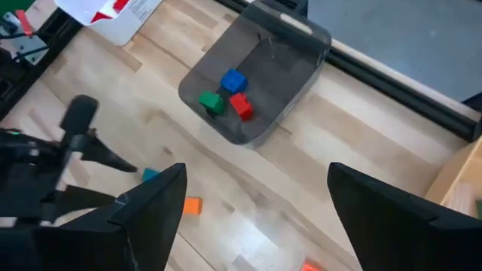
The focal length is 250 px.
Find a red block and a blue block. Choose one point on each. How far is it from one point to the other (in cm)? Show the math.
Red block: pixel (238, 100), depth ≈ 37.5 cm
Blue block: pixel (233, 81), depth ≈ 39.8 cm
Gap in the image plane ≈ 3.5 cm
Depth gap = 39.8 − 37.5 = 2.3 cm
Distance = √(gap in the image plane² + depth gap²) = √(3.5² + 2.3²) = 4.2 cm
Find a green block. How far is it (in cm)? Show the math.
Location: (212, 101)
Edge pixels: (200, 96), (225, 108)
Span in the image = √((225 − 200)² + (108 − 96)²) = 28 px
True span ≈ 4.4 cm
Distance from the camera = focal length × true span ÷ span in the image = 250 × 4.4 ÷ 28 = 39.3 cm
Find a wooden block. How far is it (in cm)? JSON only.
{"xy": [193, 203], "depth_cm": 37.7}
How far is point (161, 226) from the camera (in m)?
0.079
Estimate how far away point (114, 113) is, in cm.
46.7
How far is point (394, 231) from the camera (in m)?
0.069
